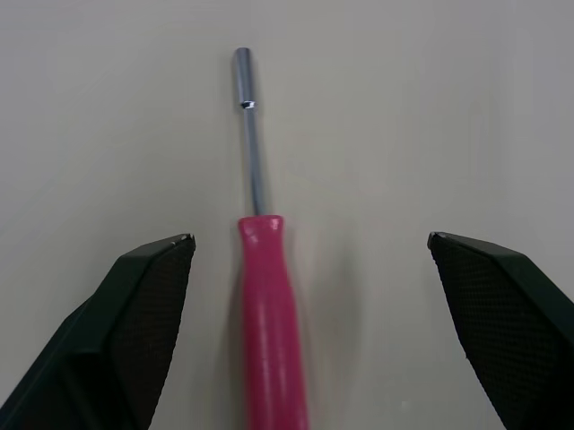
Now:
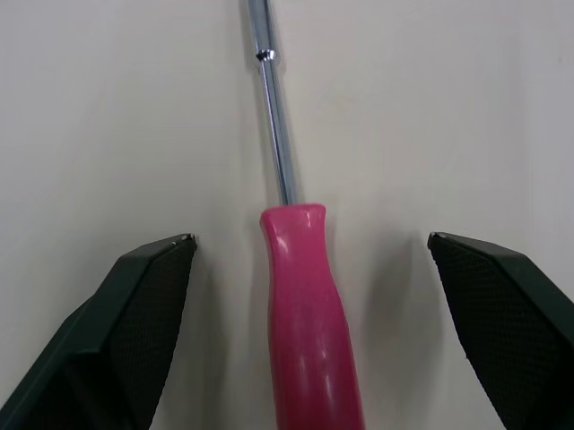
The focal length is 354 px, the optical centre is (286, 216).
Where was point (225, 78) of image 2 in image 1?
[216, 120]
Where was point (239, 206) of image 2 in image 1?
[222, 218]
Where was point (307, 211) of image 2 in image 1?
[270, 222]
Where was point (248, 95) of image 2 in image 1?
[233, 133]
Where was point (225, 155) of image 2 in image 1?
[213, 179]
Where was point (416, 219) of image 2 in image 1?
[358, 232]
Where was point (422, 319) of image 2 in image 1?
[358, 308]
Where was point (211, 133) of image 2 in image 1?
[203, 162]
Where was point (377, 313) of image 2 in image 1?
[323, 303]
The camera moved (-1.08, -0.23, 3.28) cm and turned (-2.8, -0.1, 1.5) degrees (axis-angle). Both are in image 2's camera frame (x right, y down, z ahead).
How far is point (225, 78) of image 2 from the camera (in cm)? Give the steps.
In image 1: (216, 120)
Lens distortion: small
With the camera's turn undone = (216, 120) rotated by (2.8, 0.1, -1.5) degrees = (213, 103)
Shift in y = 103 − 78 = 25 px
Pixels from centre = 103 − 216 = -113 px
Depth = (focal length × move down − pixels from centre × move ahead) ÷ shift = (354 × (-0.23) − (-113) × 3.28) ÷ 25 = (-81.42 − (-370.64)) ÷ 25 = 289.22 ÷ 25 = 11.6 cm
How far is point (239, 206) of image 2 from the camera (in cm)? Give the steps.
In image 1: (222, 218)
Lens distortion: small
With the camera's turn undone = (222, 218) rotated by (2.8, 0.1, -1.5) degrees = (222, 202)
Shift in x = 222 − 239 = -17 px
Pixels from centre = 222 − 286 = -64 px
Depth = (focal length × move right − pixels from centre × move ahead) ÷ shift = (354 × (-1.08) − (-64) × 3.28) ÷ (-17) = (-382.32 − (-209.92)) ÷ (-17) = -172.4 ÷ (-17) = 10.1 cm
